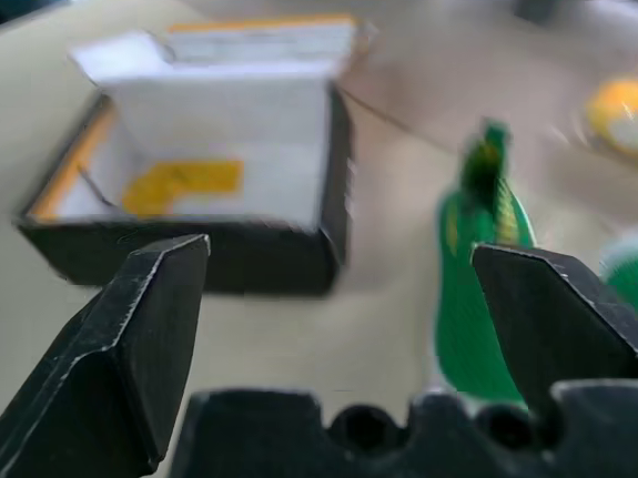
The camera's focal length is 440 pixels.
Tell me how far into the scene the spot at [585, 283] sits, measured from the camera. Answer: roughly 7.0 cm
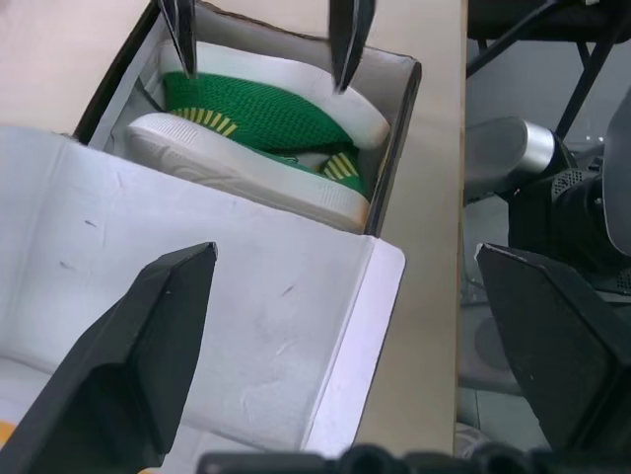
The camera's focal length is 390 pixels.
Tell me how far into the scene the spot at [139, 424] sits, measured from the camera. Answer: roughly 6.6 cm
